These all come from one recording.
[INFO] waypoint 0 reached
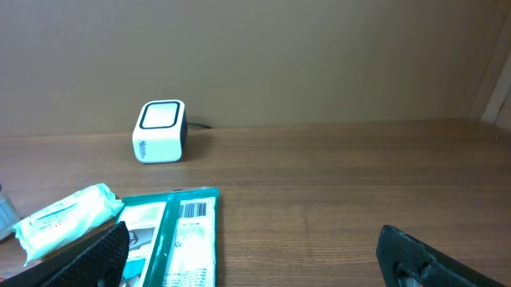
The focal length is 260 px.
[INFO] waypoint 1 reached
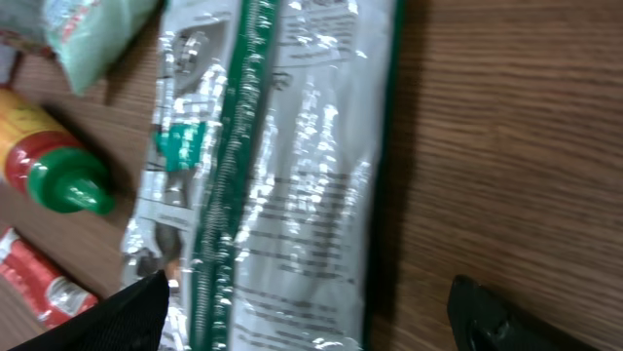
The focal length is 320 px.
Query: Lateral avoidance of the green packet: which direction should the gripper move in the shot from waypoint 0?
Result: right
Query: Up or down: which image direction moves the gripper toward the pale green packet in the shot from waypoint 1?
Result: up
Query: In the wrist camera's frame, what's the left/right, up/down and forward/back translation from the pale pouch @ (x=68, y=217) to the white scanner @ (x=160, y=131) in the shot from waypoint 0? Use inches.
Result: right 2.6 / up 4.6 / forward 5.9
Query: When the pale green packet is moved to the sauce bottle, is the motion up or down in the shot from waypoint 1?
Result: down
